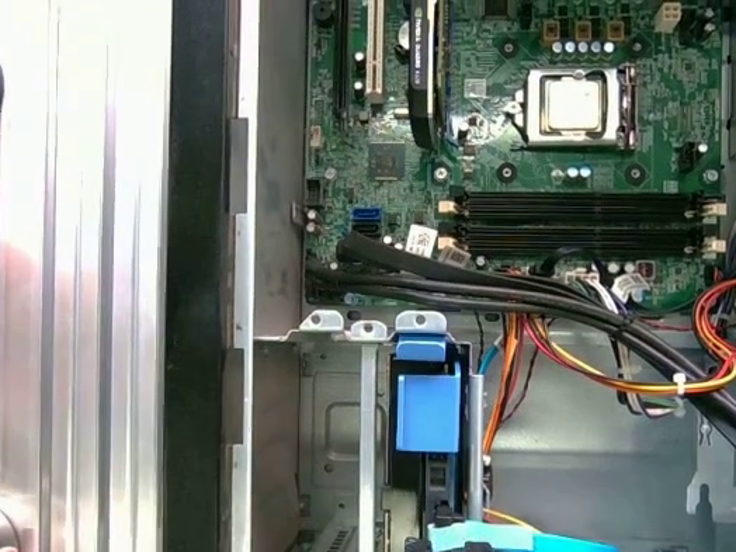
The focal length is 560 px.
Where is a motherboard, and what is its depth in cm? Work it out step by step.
Pixel: (489, 134)
Edges: (306, 154), (721, 154)
Apparent size = 721 - 306 = 415 px
Real size ≈ 24.6 cm
Distance from the camera = focal length * real size / apparent size = 560 * 24.6 / 415 = 33.2 cm
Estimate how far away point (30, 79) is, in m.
0.366
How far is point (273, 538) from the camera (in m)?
0.276
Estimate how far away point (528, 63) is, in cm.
32.9
